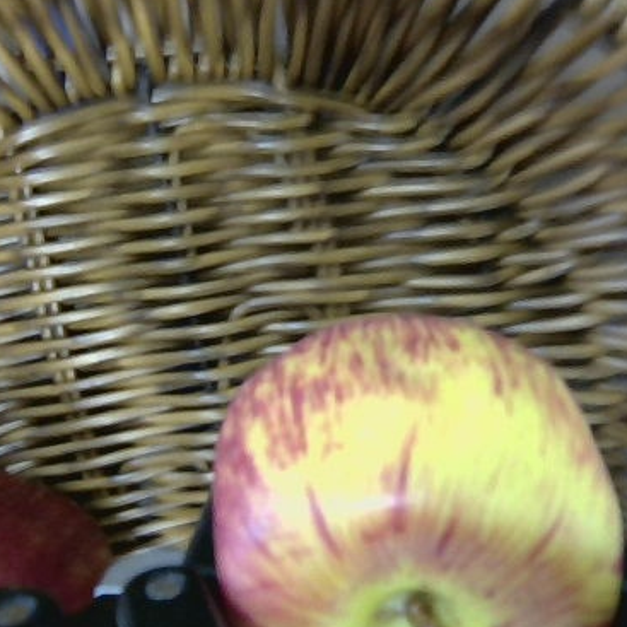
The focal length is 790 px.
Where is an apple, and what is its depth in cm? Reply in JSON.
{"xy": [417, 508], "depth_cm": 10.3}
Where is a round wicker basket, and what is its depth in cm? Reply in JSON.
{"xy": [128, 115], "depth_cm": 19.3}
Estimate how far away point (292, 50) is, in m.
0.186
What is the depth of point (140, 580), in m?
0.116
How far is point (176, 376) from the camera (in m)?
0.209
